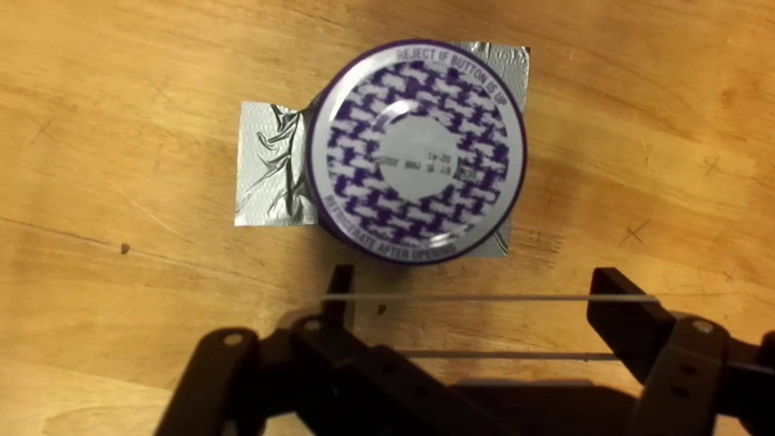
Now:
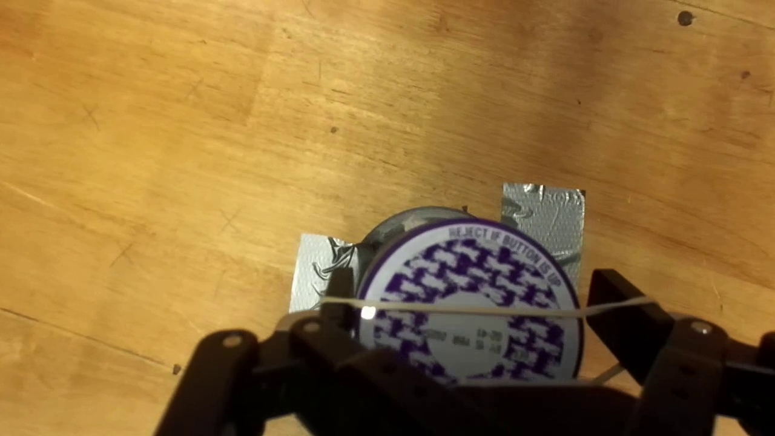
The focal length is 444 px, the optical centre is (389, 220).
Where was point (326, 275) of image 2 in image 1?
[272, 144]
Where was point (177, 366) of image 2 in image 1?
[125, 245]
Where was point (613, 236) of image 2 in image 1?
[555, 94]
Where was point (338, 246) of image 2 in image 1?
[282, 113]
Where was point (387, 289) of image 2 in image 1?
[337, 118]
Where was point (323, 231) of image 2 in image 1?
[265, 98]
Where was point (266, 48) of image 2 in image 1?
out of view
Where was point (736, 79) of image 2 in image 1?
out of view
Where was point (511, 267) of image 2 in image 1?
[459, 89]
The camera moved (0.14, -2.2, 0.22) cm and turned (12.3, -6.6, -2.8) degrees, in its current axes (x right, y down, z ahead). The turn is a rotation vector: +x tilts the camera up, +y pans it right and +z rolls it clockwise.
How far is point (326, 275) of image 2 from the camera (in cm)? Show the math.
In image 1: (272, 144)
Lens distortion: small
Corrected for the turn = (272, 144) rotated by (-12.3, 6.6, 2.8) degrees = (328, 237)
Disparity in y = 237 - 275 = -38 px
Pixels from centre = 237 - 220 = 17 px
Depth = (focal length * move down - pixels from centre * move ahead) / disparity = (444 * (-2.2) - 17 * 0.22) / (-38) = (-976.8 - 3.74) / (-38) = -980.54 / (-38) = 25.8 cm
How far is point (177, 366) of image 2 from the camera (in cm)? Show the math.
In image 1: (125, 245)
Lens distortion: small
Corrected for the turn = (125, 245) rotated by (-12.3, 6.6, 2.8) degrees = (180, 327)
Disparity in y = 327 - 366 = -39 px
Pixels from centre = 327 - 220 = 107 px
Depth = (focal length * move down - pixels from centre * move ahead) / disparity = (444 * (-2.2) - 107 * 0.22) / (-39) = (-976.8 - 23.54) / (-39) = -1000.34 / (-39) = 25.6 cm
